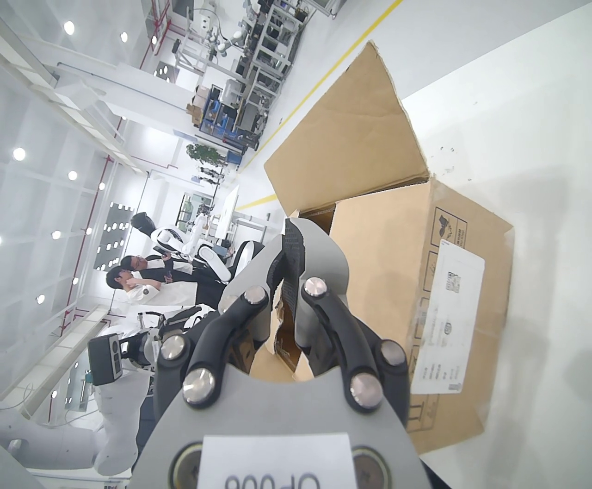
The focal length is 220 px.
Give me the depth of the spot at pixel <254, 137>. In m, please. Round it.
=> 5.6 metres.
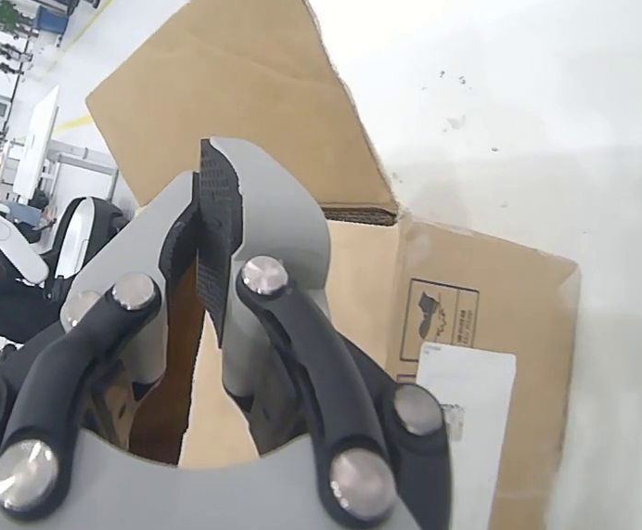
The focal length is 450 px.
Give me the depth of the spot at pixel <531, 474>. In m, please. Round it.
=> 0.3 metres.
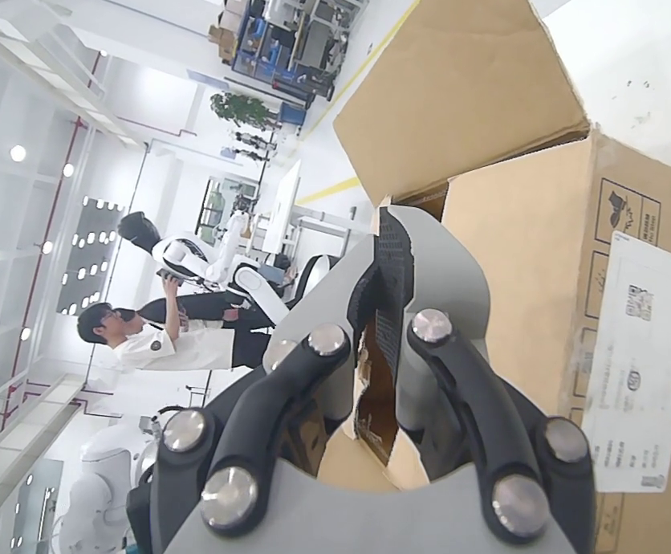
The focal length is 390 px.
Give me the depth of the spot at pixel <38, 274>. In m, please. Round it.
=> 7.2 metres.
